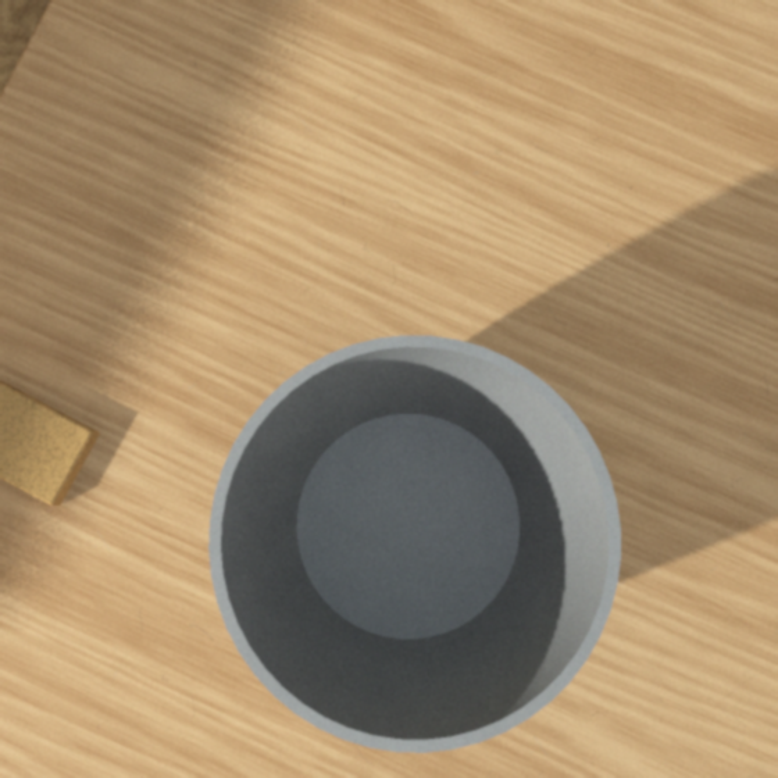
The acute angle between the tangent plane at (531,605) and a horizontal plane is 80 degrees.
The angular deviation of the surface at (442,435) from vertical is 90 degrees.
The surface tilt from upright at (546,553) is 11 degrees.
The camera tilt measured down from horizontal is 84 degrees.
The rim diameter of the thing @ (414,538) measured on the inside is 114 mm.
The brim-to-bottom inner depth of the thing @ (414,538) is 96 mm.
